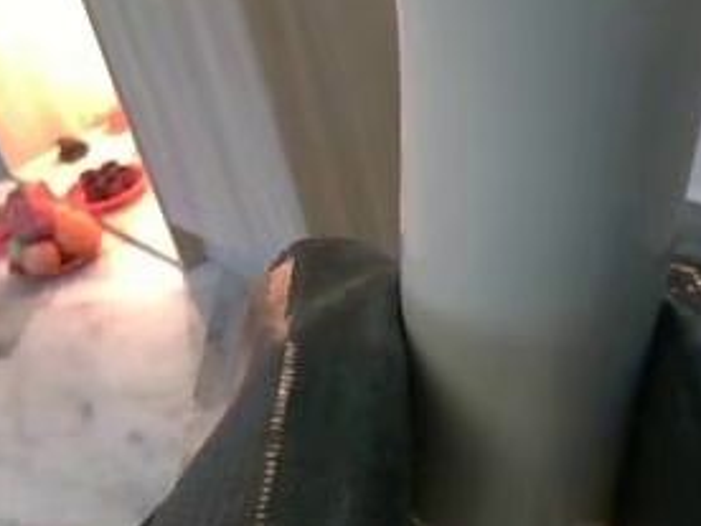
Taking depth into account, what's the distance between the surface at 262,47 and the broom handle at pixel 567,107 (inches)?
It's about 44.8 in.
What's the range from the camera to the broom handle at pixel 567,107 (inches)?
Roughly 2.5 in from the viewpoint.
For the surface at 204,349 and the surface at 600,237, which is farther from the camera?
The surface at 204,349 is farther.
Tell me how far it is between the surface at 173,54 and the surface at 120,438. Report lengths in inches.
Straight line: 19.5 in.
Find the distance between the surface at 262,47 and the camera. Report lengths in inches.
Estimated at 46.1 in.
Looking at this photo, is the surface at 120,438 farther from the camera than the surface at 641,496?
yes
